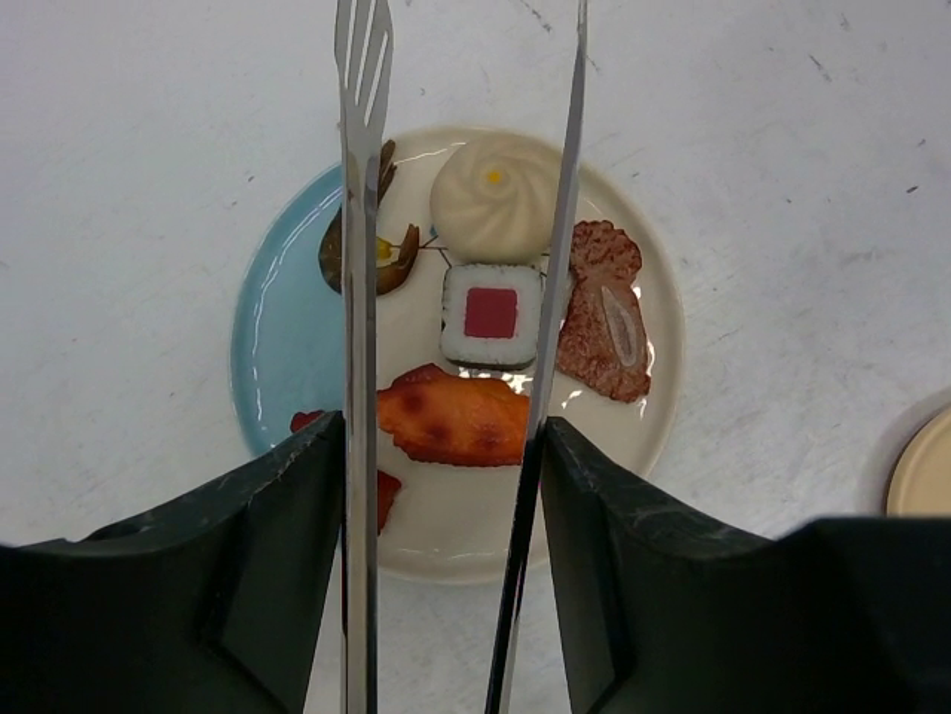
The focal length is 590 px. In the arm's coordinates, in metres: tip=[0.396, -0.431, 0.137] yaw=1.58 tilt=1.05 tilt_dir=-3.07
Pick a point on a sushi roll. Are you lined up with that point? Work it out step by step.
Sushi roll: pixel (492, 357)
Going straight down, the gripper lands at: (478, 438)
Offset right in the image ≈ 0.005 m
Offset up in the image ≈ 0.032 m
Image right, in the arm's axes = (cos(yaw), sin(yaw)) = (cos(1.58), sin(1.58)) = (-0.009, 1.000)
Image up, in the arm's axes = (-sin(yaw), cos(yaw)) = (-1.000, -0.009)
Move = offset right · image right + offset up · image up = 0.005 · (-0.009, 1.000) + 0.032 · (-1.000, -0.009) = (-0.032, 0.005) m
New position = tip + move = (0.396, -0.431) + (-0.032, 0.005) = (0.364, -0.426) m
Distance to move = √((-0.032)² + 0.005²) = 0.032 m
Lined up (within 0.02 m)? 0.032 ≥ 0.02, so no
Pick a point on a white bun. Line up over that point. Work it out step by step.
White bun: pixel (495, 194)
Going straight down, the gripper lands at: (478, 438)
Offset right in the image ≈ 0.008 m
Offset up in the image ≈ 0.097 m
Image right, in the arm's axes = (cos(yaw), sin(yaw)) = (cos(1.58), sin(1.58)) = (-0.009, 1.000)
Image up, in the arm's axes = (-sin(yaw), cos(yaw)) = (-1.000, -0.009)
Move = offset right · image right + offset up · image up = 0.008 · (-0.009, 1.000) + 0.097 · (-1.000, -0.009) = (-0.097, 0.007) m
New position = tip + move = (0.396, -0.431) + (-0.097, 0.007) = (0.299, -0.424) m
Distance to move = √((-0.097)² + 0.007²) = 0.097 m
Lined up already (within 0.02 m)? 0.097 ≥ 0.02, so no
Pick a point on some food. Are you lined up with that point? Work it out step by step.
Food: pixel (492, 314)
Going straight down, the gripper lands at: (478, 438)
Offset right in the image ≈ 0.005 m
Offset up in the image ≈ 0.050 m
Image right, in the arm's axes = (cos(yaw), sin(yaw)) = (cos(1.58), sin(1.58)) = (-0.009, 1.000)
Image up, in the arm's axes = (-sin(yaw), cos(yaw)) = (-1.000, -0.009)
Move = offset right · image right + offset up · image up = 0.005 · (-0.009, 1.000) + 0.050 · (-1.000, -0.009) = (-0.050, 0.005) m
New position = tip + move = (0.396, -0.431) + (-0.050, 0.005) = (0.346, -0.426) m
Distance to move = √((-0.050)² + 0.005²) = 0.050 m
Lined up (within 0.02 m)? 0.050 ≥ 0.02, so no
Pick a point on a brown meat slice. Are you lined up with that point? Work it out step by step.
Brown meat slice: pixel (607, 313)
Going straight down, the gripper lands at: (478, 438)
Offset right in the image ≈ 0.054 m
Offset up in the image ≈ 0.054 m
Image right, in the arm's axes = (cos(yaw), sin(yaw)) = (cos(1.58), sin(1.58)) = (-0.009, 1.000)
Image up, in the arm's axes = (-sin(yaw), cos(yaw)) = (-1.000, -0.009)
Move = offset right · image right + offset up · image up = 0.054 · (-0.009, 1.000) + 0.054 · (-1.000, -0.009) = (-0.054, 0.054) m
New position = tip + move = (0.396, -0.431) + (-0.054, 0.054) = (0.342, -0.377) m
Distance to move = √((-0.054)² + 0.054²) = 0.076 m
Lined up (within 0.02 m)? 0.076 ≥ 0.02, so no
